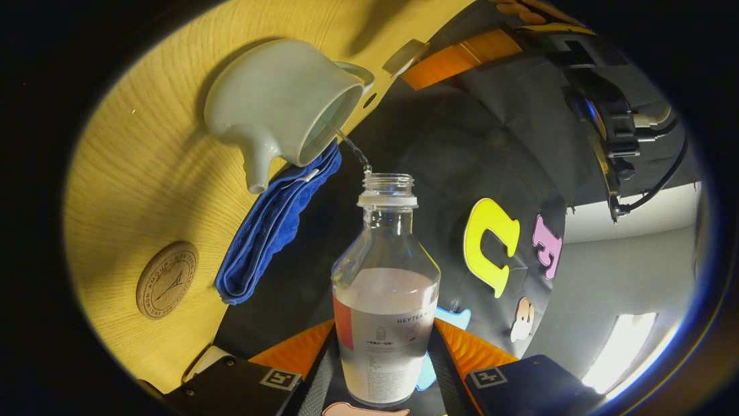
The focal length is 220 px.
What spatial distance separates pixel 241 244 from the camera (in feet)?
0.748

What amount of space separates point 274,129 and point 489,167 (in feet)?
2.231

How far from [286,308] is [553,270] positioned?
1.159m

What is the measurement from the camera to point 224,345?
1.027 ft

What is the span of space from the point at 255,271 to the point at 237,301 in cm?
5.8

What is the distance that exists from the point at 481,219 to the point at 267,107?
68.1 centimetres

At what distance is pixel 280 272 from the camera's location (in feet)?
1.391

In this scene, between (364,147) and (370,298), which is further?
(364,147)

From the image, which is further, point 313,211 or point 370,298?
point 313,211

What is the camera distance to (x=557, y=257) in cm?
74.9

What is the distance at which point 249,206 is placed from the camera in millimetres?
231

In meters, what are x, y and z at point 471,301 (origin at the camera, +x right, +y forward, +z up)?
(0.333, 0.589, -0.345)

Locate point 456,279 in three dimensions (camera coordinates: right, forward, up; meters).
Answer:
(0.275, 0.604, -0.251)

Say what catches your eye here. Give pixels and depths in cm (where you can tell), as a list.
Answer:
- teapot [280,104]: 7.0 cm
- clear water bottle [384,295]
- coaster [167,280]

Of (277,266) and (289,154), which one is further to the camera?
(277,266)

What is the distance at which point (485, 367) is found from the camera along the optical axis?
5.9 centimetres

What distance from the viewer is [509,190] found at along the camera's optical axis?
0.618 m

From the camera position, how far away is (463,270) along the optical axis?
614 mm
